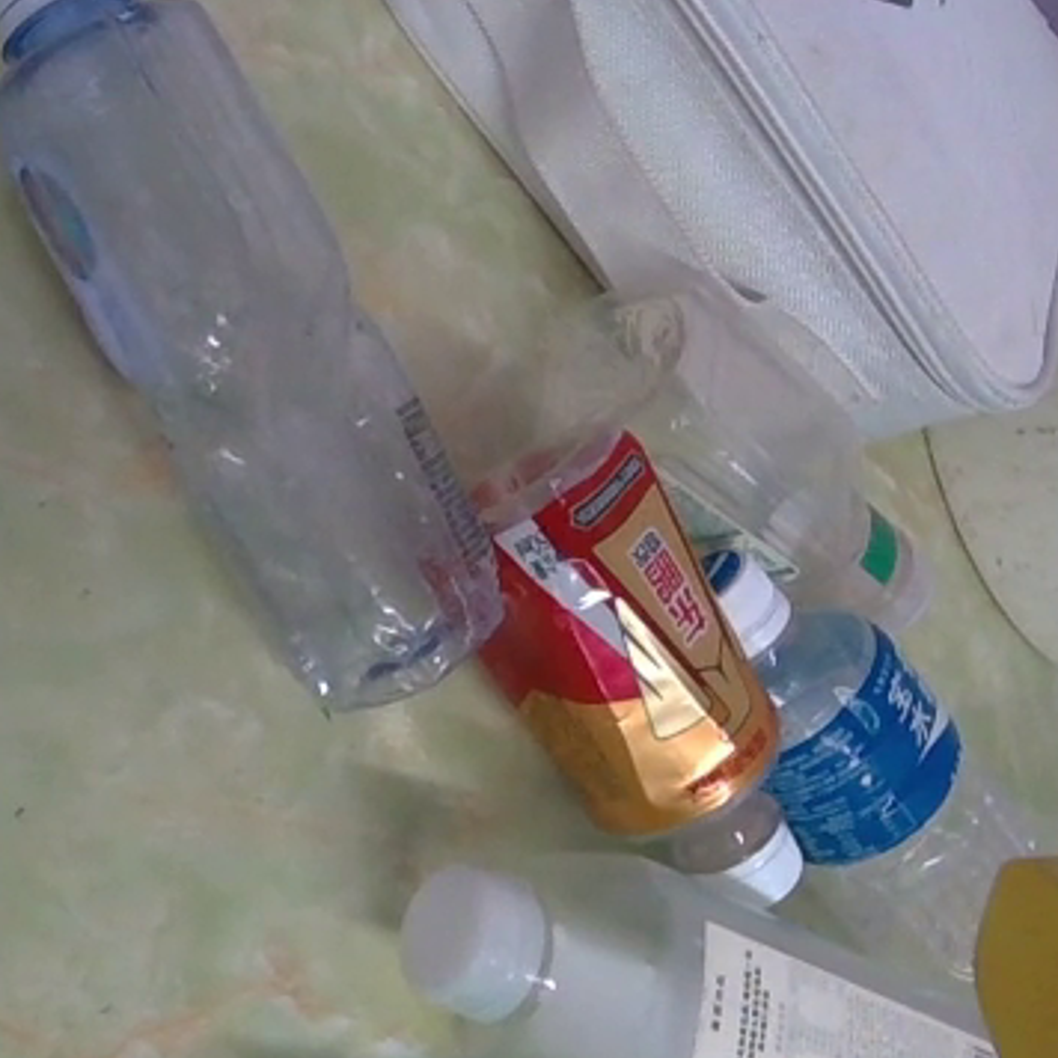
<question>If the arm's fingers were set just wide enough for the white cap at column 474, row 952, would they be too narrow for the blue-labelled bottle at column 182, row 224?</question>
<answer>Yes</answer>
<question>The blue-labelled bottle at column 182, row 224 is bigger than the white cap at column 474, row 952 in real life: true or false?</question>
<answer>True</answer>
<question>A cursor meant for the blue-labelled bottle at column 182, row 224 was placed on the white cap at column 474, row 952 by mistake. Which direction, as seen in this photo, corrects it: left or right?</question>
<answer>Left</answer>
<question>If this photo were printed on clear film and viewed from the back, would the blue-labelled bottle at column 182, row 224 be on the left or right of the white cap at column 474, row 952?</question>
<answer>Right</answer>
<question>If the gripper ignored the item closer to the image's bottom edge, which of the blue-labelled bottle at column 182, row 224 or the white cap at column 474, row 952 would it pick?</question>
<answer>The blue-labelled bottle</answer>
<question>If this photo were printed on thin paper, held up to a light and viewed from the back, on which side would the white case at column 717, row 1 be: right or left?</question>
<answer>Left</answer>
